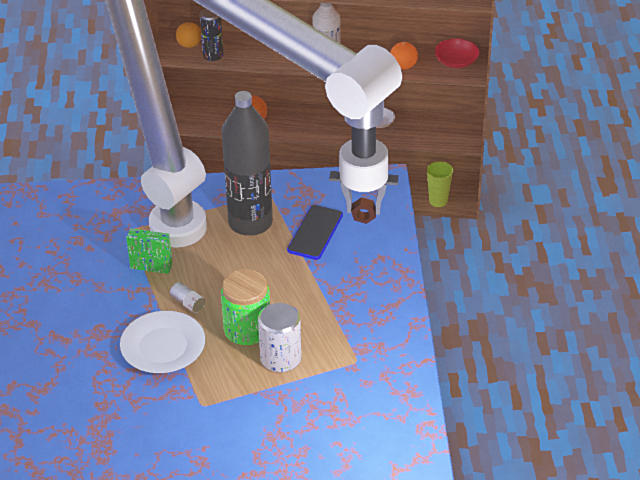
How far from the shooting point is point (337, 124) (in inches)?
166.39

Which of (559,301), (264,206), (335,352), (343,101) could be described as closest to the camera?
(343,101)

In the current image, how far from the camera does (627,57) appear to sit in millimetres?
4797

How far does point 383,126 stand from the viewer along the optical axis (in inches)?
164.90

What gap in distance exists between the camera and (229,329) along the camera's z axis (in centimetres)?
290.3

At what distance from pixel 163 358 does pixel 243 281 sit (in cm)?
20.2

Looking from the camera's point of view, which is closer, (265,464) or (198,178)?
(265,464)

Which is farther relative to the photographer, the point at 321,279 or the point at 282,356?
the point at 321,279

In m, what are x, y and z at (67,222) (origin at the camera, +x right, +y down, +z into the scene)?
(-0.498, -0.035, 3.168)

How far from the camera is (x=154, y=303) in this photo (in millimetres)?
3002

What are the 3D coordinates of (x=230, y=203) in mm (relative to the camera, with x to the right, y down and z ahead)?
(-173, -70, 3098)

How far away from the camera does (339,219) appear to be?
3.152 m

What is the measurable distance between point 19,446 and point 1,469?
0.055 meters

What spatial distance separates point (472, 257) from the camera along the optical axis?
4183 mm

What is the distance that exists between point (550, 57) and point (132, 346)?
89.67 inches

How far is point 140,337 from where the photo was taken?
115.42 inches

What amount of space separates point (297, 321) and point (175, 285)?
295mm
